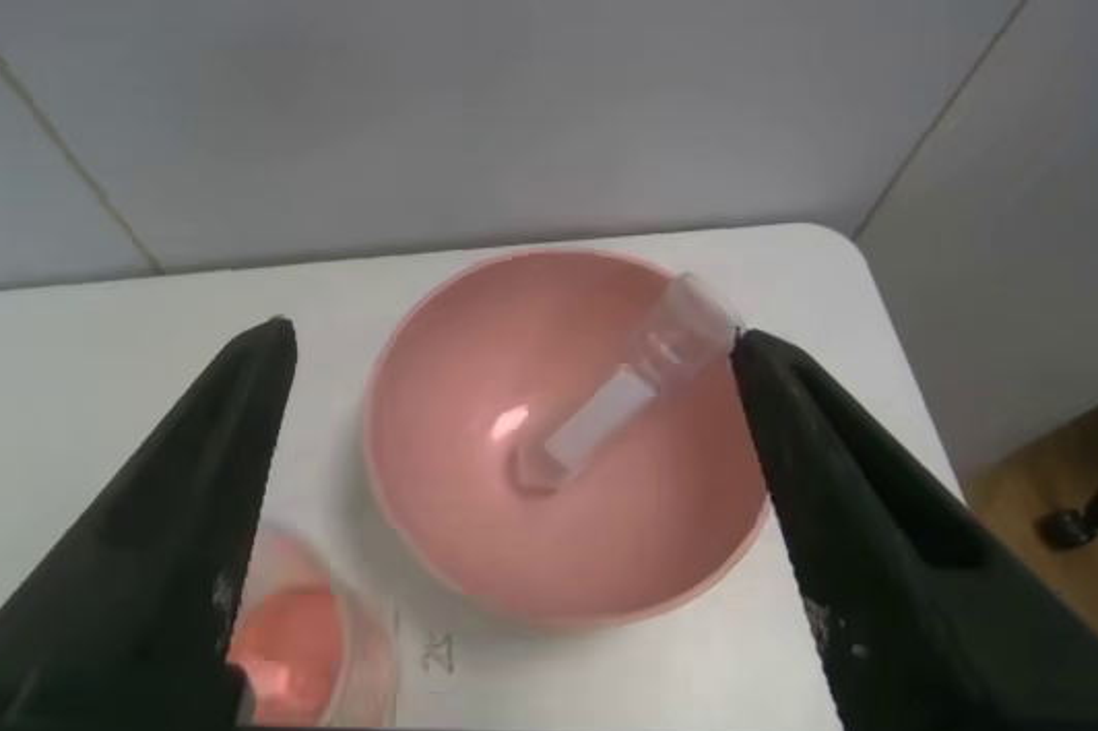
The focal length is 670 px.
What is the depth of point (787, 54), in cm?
27.4
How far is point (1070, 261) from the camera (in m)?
0.420
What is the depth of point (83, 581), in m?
0.077
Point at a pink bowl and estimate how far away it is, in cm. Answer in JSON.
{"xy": [593, 554], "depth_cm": 27.7}
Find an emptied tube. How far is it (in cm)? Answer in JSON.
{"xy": [684, 337], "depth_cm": 27.2}
